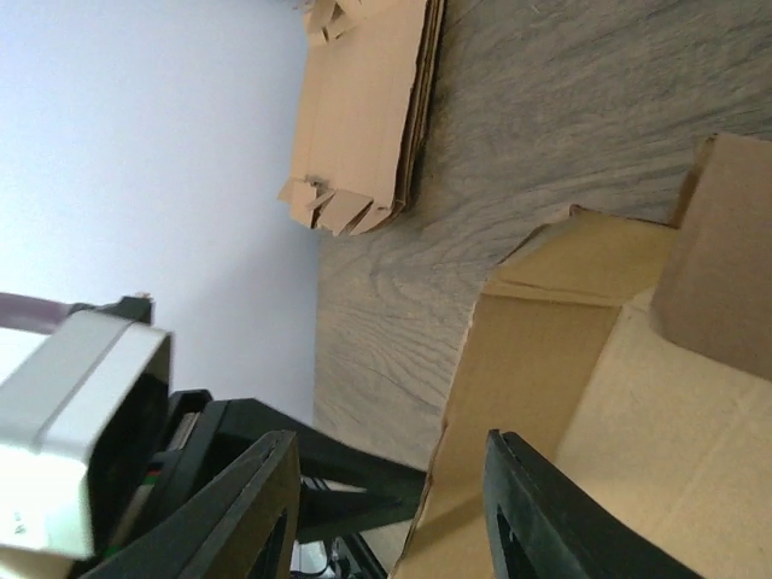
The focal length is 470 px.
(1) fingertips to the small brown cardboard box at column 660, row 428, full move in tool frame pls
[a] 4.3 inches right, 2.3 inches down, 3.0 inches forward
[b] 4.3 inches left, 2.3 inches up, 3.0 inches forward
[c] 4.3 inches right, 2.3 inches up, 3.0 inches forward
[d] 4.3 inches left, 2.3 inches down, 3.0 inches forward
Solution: a
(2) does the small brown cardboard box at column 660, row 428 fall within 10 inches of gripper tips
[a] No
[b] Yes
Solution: b
